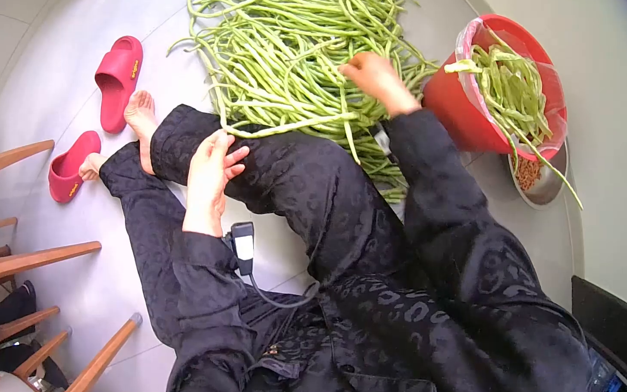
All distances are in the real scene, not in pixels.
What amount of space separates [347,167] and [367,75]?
0.463 feet

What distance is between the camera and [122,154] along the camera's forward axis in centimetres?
49.3

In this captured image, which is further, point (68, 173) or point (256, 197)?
point (68, 173)

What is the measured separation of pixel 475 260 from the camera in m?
0.22

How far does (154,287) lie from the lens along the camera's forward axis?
16.03 inches

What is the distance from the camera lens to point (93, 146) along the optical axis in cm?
53.8

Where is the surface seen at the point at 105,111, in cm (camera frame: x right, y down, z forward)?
(-53.4, -23.8, 50.8)

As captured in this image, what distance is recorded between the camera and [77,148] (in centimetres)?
52.5

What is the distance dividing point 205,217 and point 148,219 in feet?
0.87

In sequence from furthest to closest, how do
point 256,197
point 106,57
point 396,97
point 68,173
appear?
1. point 68,173
2. point 106,57
3. point 256,197
4. point 396,97

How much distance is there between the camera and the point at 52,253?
42.1cm

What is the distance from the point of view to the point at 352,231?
372 mm

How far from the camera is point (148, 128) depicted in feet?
1.56

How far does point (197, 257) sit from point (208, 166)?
119 millimetres

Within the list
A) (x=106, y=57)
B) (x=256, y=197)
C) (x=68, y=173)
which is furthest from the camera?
(x=68, y=173)

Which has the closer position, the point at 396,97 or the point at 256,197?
the point at 396,97

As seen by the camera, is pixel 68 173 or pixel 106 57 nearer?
pixel 106 57

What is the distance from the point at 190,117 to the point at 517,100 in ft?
2.08

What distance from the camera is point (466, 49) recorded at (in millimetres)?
281

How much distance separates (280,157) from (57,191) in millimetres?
743

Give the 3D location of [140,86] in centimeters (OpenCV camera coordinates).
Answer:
(-44.1, -29.8, 53.9)

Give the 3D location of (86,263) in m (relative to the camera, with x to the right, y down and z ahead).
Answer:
(-0.700, 0.199, 0.576)

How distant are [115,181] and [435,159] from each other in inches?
24.59
